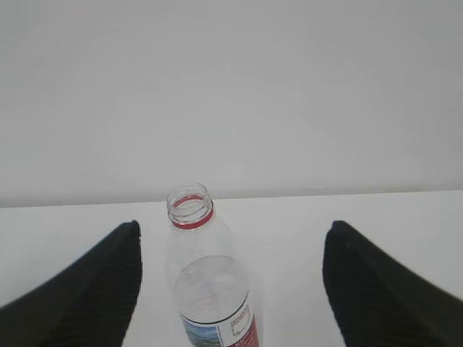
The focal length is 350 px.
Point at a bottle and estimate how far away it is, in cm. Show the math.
Location: (209, 288)
Endpoints: (170, 280), (236, 262)
Apparent size = sqrt((236 - 170)**2 + (280 - 262)**2) = 68 px
Physical size ~ 5.3 cm
Distance from the camera = focal length * physical size / apparent size = 350 * 5.3 / 68 = 27.3 cm
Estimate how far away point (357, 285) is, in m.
0.091
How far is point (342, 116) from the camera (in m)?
0.475
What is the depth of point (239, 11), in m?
0.395
